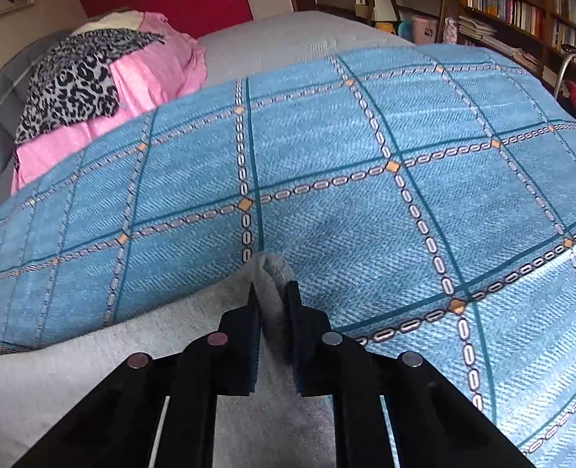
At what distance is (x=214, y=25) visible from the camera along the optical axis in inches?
80.84

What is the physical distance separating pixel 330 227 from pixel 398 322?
0.08 meters

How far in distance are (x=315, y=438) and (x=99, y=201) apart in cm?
29.8

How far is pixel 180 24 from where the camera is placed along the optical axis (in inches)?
74.75

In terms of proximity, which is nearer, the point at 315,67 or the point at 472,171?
the point at 472,171

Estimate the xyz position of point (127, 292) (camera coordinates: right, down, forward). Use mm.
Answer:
(-125, 47, 173)

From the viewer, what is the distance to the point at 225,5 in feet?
6.27

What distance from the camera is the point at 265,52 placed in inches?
37.26

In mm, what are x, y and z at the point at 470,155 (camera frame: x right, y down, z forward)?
(160, -66, 177)

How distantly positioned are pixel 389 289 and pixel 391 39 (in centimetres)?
122.7

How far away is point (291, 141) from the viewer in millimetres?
219

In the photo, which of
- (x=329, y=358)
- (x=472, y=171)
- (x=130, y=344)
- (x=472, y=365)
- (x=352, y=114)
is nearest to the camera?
(x=329, y=358)

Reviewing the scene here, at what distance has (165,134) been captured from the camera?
0.849 feet

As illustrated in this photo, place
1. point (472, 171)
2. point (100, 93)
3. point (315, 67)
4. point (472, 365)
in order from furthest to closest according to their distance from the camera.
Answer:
point (100, 93)
point (315, 67)
point (472, 171)
point (472, 365)

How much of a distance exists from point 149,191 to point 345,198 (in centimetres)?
18.1

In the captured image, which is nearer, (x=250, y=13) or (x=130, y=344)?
(x=130, y=344)

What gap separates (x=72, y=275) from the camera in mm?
194

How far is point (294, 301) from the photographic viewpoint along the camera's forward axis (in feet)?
0.34

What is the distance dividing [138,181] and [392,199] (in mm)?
238

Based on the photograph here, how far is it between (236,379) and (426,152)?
209mm

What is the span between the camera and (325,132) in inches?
8.51

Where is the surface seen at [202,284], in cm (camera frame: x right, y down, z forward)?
(-5.7, 3.4, 16.7)
